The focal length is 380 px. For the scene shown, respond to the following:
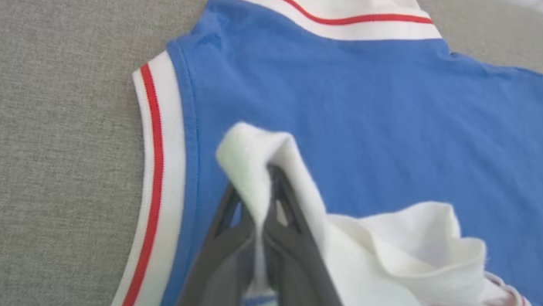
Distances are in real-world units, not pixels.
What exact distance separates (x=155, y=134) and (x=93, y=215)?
4.6cm

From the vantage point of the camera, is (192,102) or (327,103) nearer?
(192,102)

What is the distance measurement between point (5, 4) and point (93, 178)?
0.360ft

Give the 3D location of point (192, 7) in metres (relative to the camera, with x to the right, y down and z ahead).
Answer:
(-0.048, -0.089, 0.226)

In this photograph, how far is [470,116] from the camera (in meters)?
0.263

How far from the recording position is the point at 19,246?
146mm

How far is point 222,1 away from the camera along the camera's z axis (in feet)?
0.718

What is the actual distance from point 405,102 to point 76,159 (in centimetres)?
19.4

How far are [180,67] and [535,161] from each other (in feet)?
0.813

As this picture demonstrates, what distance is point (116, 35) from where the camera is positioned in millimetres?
199

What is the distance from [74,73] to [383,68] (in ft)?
0.600

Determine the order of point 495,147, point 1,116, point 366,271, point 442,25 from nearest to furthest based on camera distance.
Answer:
point 366,271 < point 1,116 < point 495,147 < point 442,25

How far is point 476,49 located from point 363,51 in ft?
0.403

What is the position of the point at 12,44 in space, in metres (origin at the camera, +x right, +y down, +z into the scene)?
(-0.130, -0.055, 0.178)

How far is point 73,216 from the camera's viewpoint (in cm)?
15.7

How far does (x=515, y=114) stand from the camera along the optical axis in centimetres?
28.3

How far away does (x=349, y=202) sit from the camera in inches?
8.07

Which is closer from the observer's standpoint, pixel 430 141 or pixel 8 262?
pixel 8 262

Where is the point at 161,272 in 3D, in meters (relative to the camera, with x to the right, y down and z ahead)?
(-0.048, 0.052, 0.161)

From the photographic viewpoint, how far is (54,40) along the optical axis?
0.611 ft

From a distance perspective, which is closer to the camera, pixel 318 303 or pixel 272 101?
pixel 318 303

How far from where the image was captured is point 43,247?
0.488 ft

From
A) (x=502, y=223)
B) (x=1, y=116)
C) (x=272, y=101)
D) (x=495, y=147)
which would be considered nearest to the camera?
(x=1, y=116)
